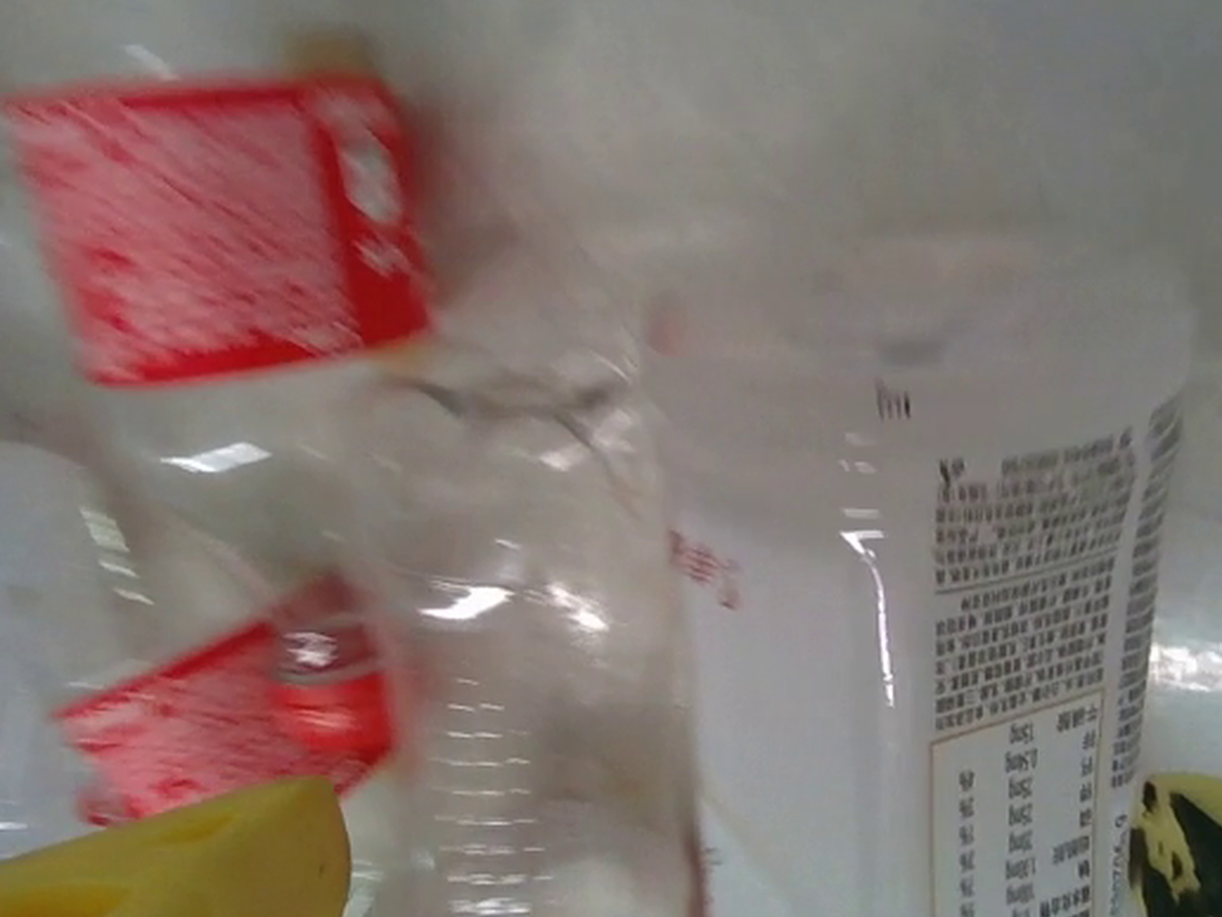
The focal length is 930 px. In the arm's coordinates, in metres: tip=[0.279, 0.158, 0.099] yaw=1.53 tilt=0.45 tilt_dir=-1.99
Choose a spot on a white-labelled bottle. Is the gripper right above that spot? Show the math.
White-labelled bottle: at (1017, 683)
Spot straight below the gripper: (806, 720)
Offset right in the picture ≈ 0.023 m
Offset up in the picture ≈ 0.005 m
Picture right, in the arm's axes = (cos(yaw), sin(yaw)) = (cos(1.53), sin(1.53)) = (0.041, 0.999)
Picture up, in the arm's axes = (-sin(yaw), cos(yaw)) = (-0.999, 0.041)
Move = offset right * picture right + offset up * picture up = 0.023 * (0.041, 0.999) + 0.005 * (-0.999, 0.041) = (-0.004, 0.023) m
Goal = tip + move = (0.279, 0.158) + (-0.004, 0.023) = (0.275, 0.181) m
Distance to move = sqrt((-0.004)^2 + 0.023^2) = 0.023 m
Lined up (within 0.02 m)? 0.023 >= 0.02, so no
